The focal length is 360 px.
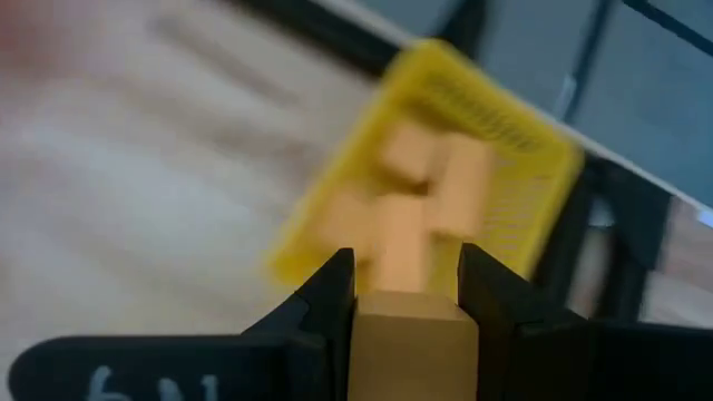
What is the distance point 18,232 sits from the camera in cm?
18.6

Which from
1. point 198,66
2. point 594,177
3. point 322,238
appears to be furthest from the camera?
point 594,177

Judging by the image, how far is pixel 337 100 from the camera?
234mm

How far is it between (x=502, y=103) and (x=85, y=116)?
0.782 ft

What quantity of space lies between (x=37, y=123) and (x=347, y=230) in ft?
0.59

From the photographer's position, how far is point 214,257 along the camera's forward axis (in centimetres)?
20.3

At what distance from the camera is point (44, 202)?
7.51 inches

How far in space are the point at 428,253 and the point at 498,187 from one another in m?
0.06

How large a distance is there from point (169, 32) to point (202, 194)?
10.4 centimetres

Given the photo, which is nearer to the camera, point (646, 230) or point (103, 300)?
point (103, 300)

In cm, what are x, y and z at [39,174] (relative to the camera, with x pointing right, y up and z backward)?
(-17.4, 1.6, -19.3)

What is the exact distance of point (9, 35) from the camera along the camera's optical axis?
20.2 centimetres

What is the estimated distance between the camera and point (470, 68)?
0.20m

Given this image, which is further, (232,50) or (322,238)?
(232,50)

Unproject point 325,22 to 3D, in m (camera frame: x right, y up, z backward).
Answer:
(-0.023, 0.116, -0.231)

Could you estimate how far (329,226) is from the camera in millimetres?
182

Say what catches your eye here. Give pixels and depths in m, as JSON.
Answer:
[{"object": "orange block", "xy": [407, 318], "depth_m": 0.074}]

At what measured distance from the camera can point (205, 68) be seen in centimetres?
22.1
